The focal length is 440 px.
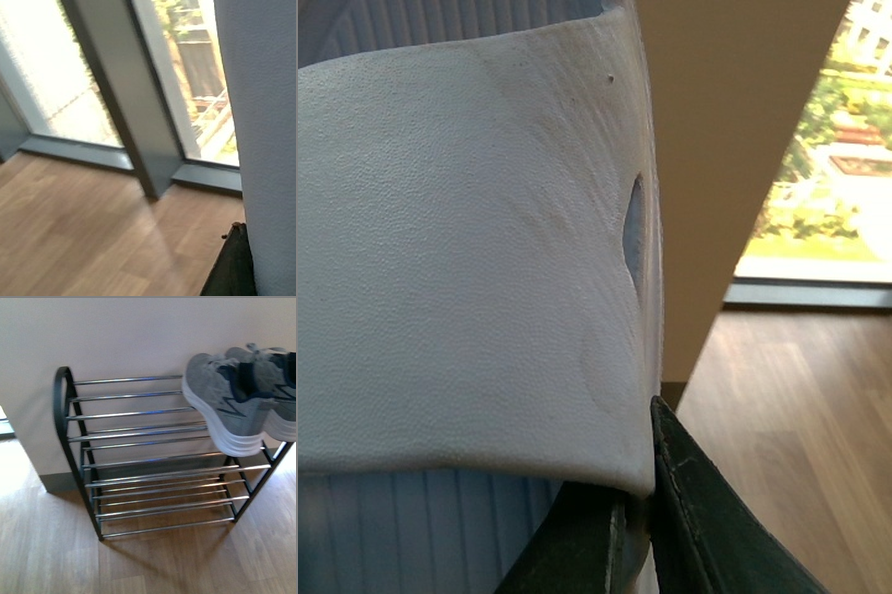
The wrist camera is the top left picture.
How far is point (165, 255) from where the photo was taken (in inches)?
41.35

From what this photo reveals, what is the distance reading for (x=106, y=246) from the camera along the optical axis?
1.151 meters

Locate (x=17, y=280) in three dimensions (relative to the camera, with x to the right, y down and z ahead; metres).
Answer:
(-0.321, 0.331, 1.155)

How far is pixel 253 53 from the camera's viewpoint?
74 mm

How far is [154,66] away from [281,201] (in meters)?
1.055

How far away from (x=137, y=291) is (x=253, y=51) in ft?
3.196

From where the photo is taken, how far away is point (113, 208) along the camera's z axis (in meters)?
1.278

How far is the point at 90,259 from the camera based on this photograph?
3.703 ft

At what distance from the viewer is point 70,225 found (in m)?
1.279

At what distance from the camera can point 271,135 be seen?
0.073 m

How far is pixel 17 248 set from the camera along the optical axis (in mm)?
1269

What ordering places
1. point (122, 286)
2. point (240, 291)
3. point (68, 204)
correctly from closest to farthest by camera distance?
1. point (240, 291)
2. point (122, 286)
3. point (68, 204)

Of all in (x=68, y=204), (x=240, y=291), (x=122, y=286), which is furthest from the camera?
(x=68, y=204)

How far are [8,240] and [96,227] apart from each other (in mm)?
270

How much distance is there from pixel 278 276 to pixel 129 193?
125.0cm

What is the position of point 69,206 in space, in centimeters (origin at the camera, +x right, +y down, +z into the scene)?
(-23.1, 17.7, 136.1)

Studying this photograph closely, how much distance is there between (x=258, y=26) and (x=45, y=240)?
1.253 metres

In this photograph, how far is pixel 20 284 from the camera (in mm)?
1141

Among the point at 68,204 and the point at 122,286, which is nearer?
the point at 122,286

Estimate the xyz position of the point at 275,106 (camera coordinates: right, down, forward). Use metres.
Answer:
(0.022, -0.007, 0.072)

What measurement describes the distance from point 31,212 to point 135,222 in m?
0.384
